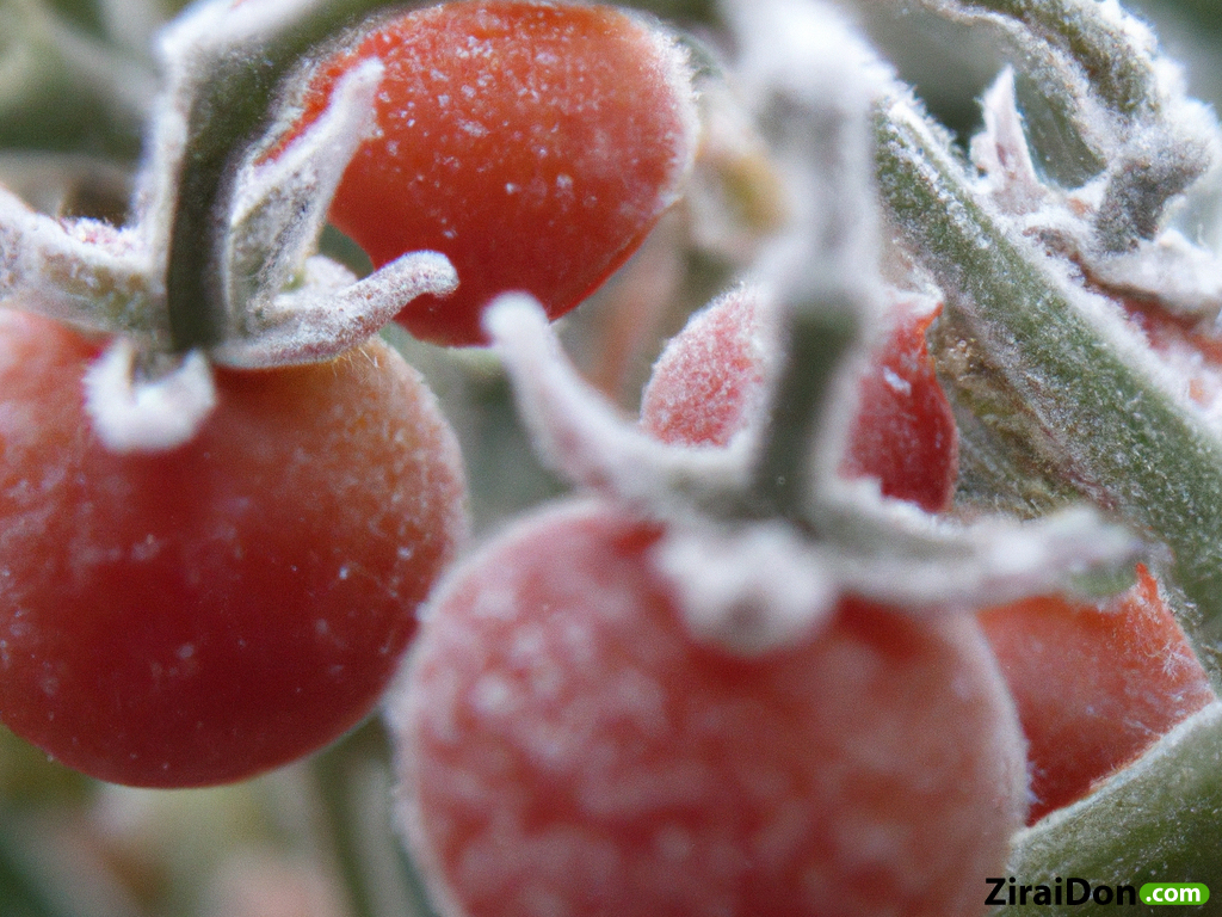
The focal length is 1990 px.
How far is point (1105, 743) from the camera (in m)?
0.14
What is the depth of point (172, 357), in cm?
11.9
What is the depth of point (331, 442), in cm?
12.3
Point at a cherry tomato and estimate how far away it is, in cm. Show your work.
Pixel: (883, 411)
Endpoints: (659, 362), (955, 428)
Span in the image = sqrt((955 - 659)^2 + (428 - 362)^2) = 303 px
Real span: about 1.8 cm
Depth = focal length * real span / span in the image = 1990 * 1.8 / 303 = 11.8 cm
